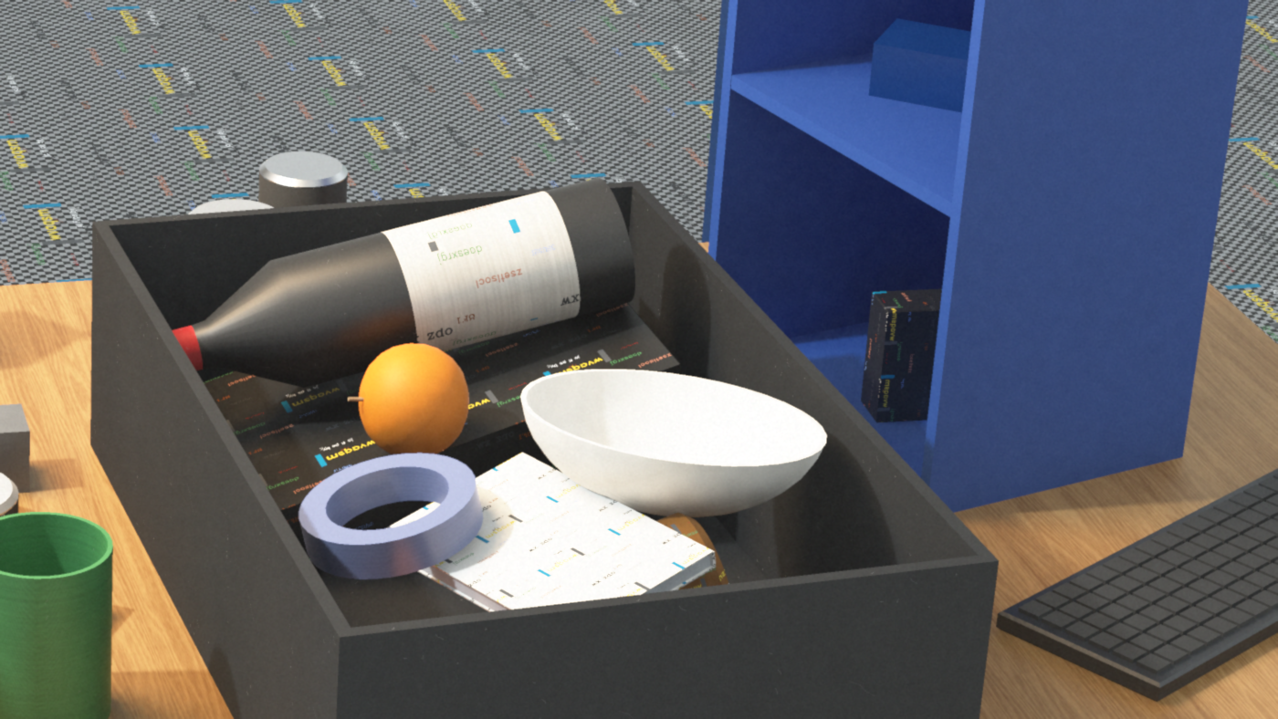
the book at (560,545) z-depth:
222 cm
the bowl at (671,432) distance from lens:
239 cm
less depth (the bottle at (423,287) vs the surface at (320,133)):
the bottle at (423,287)
